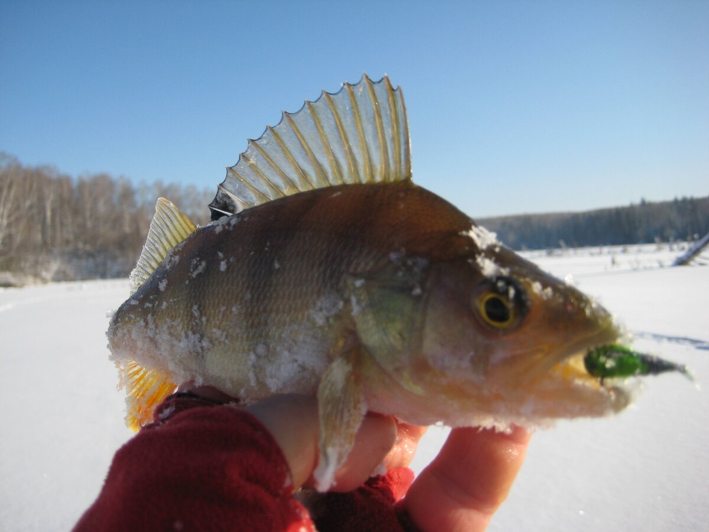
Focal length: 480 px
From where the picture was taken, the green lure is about 120 mm away.
